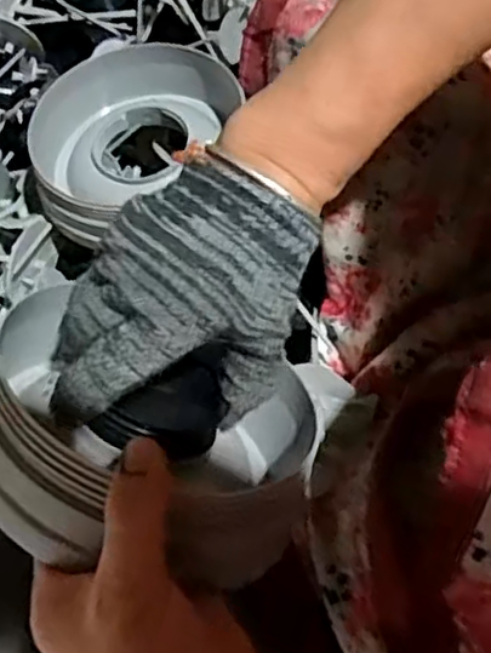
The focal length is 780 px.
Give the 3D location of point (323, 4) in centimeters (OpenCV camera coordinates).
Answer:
(5.0, -20.5, 48.4)

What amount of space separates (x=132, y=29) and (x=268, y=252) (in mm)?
424

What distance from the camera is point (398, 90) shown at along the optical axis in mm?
328

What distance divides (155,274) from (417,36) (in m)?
0.146

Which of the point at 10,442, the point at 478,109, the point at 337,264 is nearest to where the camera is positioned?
the point at 10,442

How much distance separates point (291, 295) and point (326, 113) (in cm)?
8.0

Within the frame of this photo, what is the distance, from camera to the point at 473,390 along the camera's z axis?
0.312 m

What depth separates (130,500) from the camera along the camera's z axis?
278mm

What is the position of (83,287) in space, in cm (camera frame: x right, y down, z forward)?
(-7.3, -1.7, 34.7)

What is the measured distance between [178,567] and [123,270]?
11.8 cm

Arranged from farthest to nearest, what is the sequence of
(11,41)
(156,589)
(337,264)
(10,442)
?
1. (11,41)
2. (337,264)
3. (10,442)
4. (156,589)

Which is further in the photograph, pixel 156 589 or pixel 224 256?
pixel 224 256

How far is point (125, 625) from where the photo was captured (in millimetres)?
267

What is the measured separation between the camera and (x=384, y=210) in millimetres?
509

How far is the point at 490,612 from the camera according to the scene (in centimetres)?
27.1

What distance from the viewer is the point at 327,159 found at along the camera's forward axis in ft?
1.092

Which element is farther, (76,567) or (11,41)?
(11,41)

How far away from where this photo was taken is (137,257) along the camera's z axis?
32.2 centimetres

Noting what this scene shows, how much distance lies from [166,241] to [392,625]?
215 mm

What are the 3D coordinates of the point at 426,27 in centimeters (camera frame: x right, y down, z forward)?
(7.5, -12.3, 31.8)

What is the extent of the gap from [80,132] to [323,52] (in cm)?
28.7

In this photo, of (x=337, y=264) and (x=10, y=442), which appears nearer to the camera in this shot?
(x=10, y=442)

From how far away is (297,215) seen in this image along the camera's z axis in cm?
33.5
